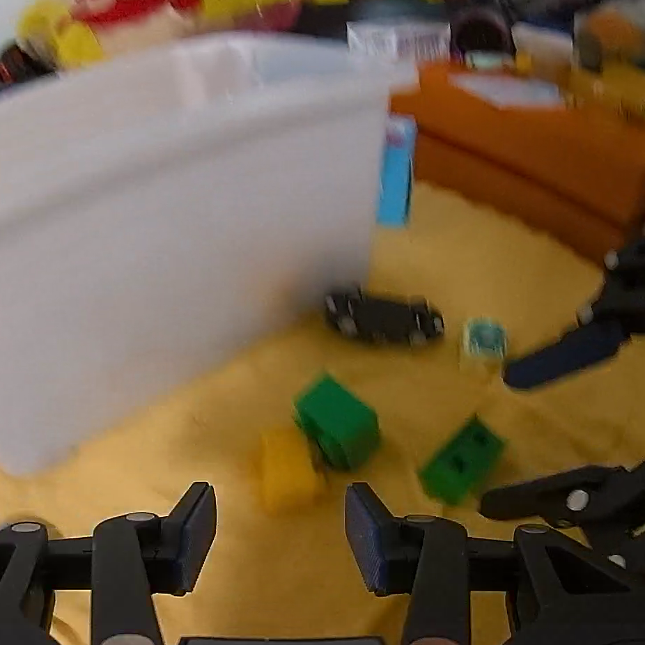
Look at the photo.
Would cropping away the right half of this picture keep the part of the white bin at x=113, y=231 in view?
Yes

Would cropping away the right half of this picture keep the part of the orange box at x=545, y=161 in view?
No

